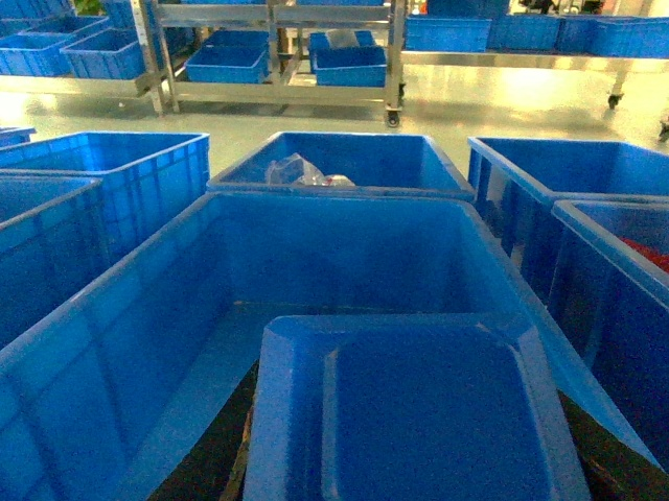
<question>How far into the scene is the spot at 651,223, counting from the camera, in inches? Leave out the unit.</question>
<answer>19.3</answer>
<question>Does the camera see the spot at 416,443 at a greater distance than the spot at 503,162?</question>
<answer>No.</answer>
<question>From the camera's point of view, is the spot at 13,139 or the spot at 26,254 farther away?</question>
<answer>spot at 13,139</answer>
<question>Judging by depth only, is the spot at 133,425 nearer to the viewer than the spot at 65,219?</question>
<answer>Yes.</answer>
